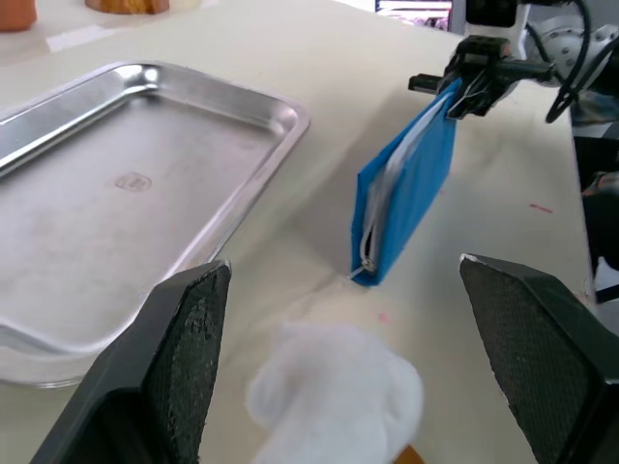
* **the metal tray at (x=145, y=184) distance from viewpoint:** 12 in
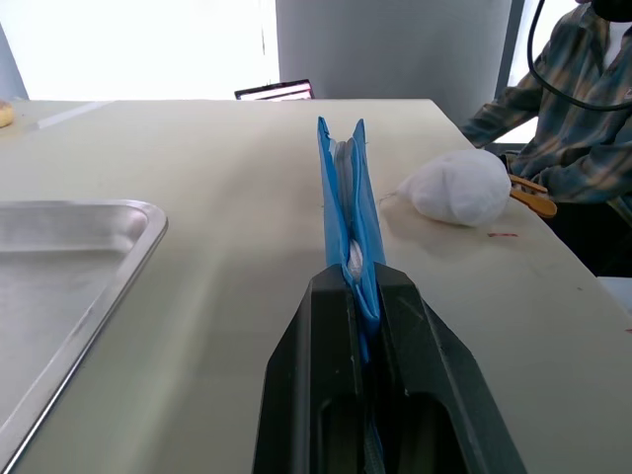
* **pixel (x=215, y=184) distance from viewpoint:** 14 in
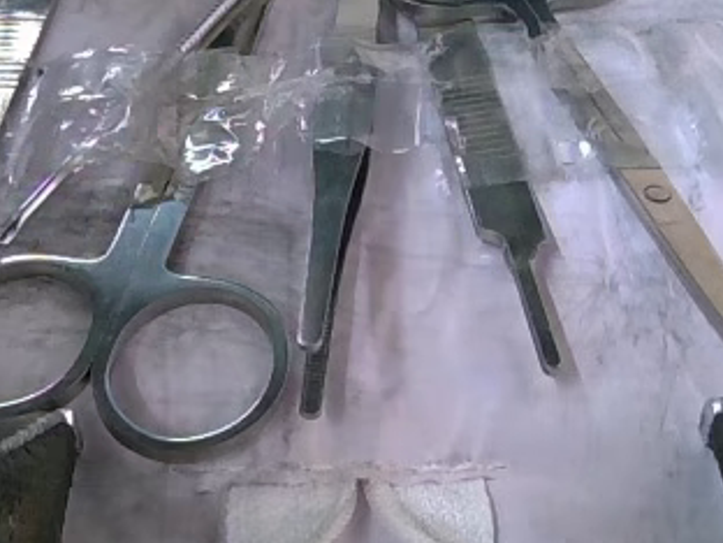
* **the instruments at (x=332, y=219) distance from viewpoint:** 5 in
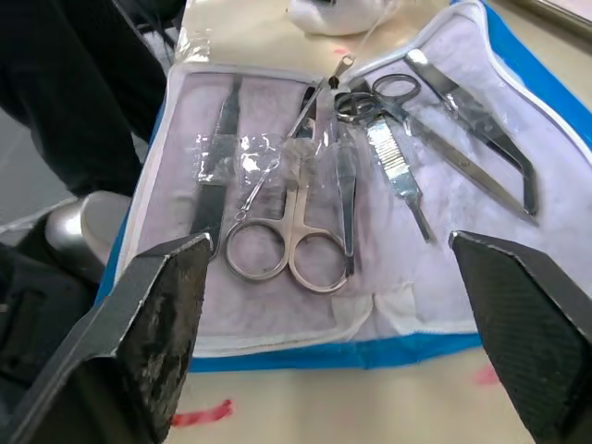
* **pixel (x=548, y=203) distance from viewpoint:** 5 in
